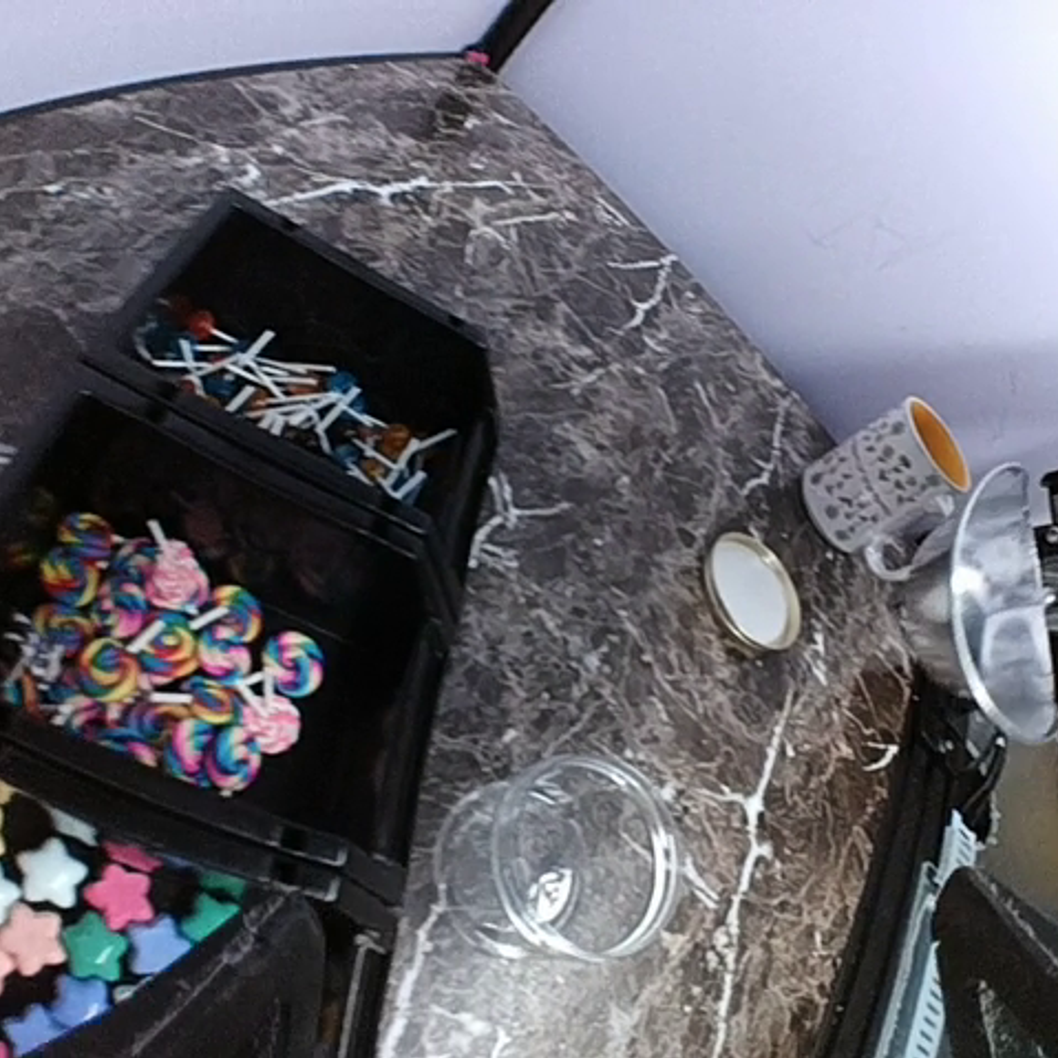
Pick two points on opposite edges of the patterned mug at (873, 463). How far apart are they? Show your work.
Actual span ≈ 7.4 cm
Edges: (855, 435), (905, 513)
Span in pixels = √((905 - 855)² + (513 - 435)²) = 93 px
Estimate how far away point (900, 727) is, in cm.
55.9
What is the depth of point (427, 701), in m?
0.284
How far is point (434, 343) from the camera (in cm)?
33.8
